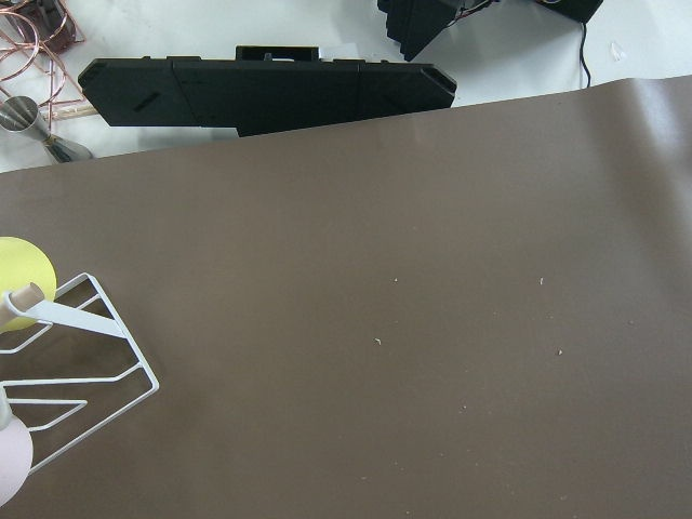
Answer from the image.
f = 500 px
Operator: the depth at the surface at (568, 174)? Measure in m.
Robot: That's 0.536 meters.
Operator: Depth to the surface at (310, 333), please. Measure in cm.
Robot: Its depth is about 48.5 centimeters.
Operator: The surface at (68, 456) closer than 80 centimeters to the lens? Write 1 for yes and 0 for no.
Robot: 1
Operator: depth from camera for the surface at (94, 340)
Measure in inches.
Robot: Close to 18.7 inches.
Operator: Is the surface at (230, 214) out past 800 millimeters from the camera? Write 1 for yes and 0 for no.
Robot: 0
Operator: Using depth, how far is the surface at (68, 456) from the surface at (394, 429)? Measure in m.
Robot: That's roughly 0.295 meters.
